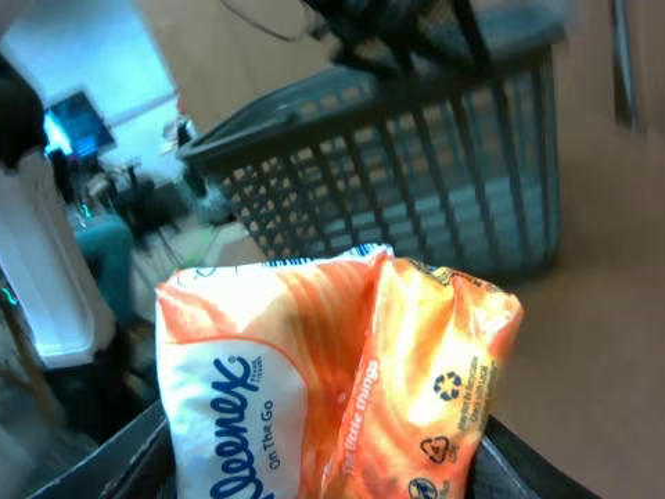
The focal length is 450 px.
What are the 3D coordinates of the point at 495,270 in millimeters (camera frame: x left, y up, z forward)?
(-184, -24, 515)

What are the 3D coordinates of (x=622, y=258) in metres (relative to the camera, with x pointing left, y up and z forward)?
(-0.332, -0.010, 0.523)

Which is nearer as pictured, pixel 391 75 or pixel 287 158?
pixel 391 75

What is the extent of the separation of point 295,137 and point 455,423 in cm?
40.9

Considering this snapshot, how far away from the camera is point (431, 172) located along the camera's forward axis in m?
0.450

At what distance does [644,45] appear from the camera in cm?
73.0

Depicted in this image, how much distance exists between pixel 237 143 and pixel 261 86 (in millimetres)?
459

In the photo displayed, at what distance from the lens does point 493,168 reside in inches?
17.26

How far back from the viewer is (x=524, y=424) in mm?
387

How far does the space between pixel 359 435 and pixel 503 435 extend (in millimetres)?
24

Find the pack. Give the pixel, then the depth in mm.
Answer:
[320,388], 83 mm

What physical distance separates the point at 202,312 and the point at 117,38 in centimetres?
388.9

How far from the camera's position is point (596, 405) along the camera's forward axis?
38.2cm

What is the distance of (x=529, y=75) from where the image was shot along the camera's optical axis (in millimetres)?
382

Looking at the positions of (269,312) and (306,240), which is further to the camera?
(306,240)

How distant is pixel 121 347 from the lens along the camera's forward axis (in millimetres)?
458

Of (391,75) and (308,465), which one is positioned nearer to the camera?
(308,465)

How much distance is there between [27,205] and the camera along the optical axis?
36.9 cm
